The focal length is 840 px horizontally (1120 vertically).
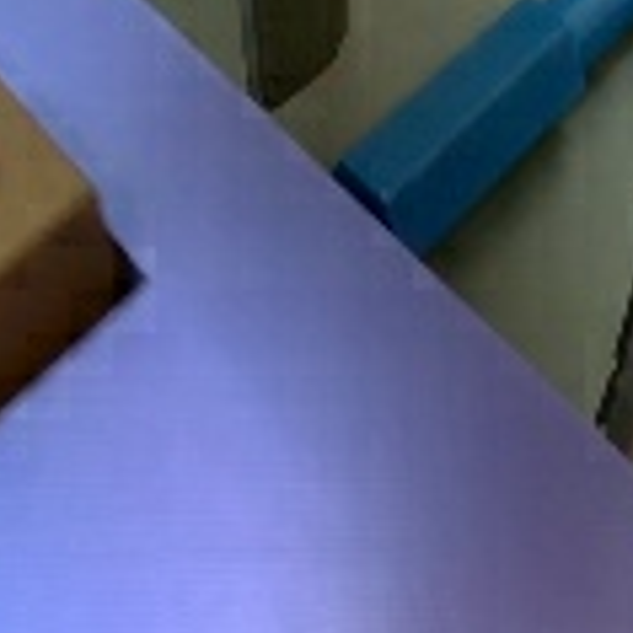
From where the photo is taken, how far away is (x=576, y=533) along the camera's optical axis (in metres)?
0.079

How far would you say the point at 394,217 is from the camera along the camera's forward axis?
0.152 metres

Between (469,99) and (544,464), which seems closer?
(544,464)

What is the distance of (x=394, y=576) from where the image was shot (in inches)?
3.12

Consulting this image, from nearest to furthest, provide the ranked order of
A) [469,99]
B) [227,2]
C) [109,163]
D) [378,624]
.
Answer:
[378,624] < [109,163] < [469,99] < [227,2]

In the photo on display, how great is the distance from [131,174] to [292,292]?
0.026 m

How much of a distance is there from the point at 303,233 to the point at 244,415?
0.066 feet

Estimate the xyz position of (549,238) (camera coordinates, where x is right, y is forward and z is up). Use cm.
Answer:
(4.8, 17.0, 1.2)

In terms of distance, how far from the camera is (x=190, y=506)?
0.278 feet

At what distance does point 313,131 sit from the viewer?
190mm

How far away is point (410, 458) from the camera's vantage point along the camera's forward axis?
85 millimetres

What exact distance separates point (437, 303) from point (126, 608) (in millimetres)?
41

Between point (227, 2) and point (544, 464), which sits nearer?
point (544, 464)

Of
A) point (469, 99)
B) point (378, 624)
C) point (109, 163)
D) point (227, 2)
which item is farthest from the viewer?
point (227, 2)

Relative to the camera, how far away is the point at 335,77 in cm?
19.9

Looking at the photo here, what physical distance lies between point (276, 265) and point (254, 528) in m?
0.026

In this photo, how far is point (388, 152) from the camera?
0.511ft

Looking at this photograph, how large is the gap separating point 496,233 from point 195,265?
8.8 centimetres

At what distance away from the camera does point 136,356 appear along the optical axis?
0.309 feet

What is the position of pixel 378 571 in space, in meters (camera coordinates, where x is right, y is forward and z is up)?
(0.006, 0.079, -0.018)

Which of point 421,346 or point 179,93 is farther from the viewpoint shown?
point 179,93

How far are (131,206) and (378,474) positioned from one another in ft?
0.137

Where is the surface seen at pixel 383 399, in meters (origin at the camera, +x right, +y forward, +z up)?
(0.007, 0.089, -0.007)
